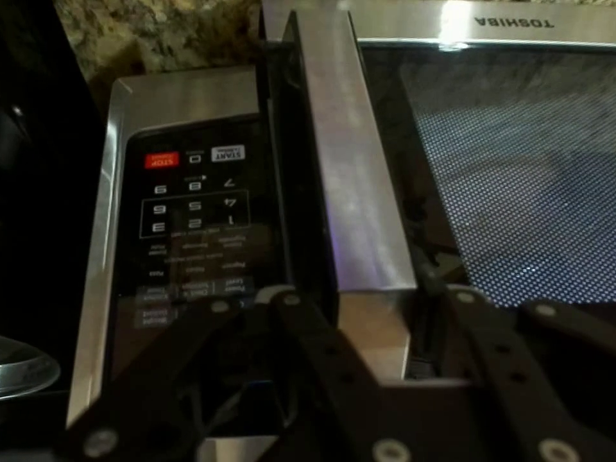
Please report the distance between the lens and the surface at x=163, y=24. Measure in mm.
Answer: Close to 305 millimetres.
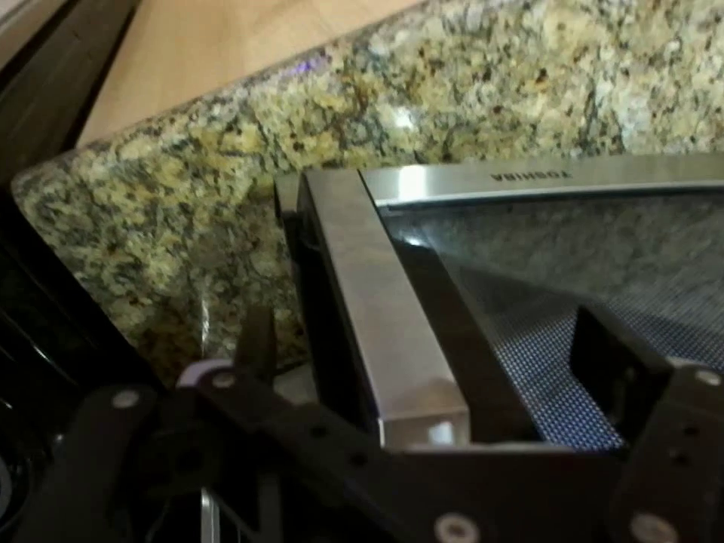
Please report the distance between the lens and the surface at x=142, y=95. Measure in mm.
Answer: Close to 508 millimetres.
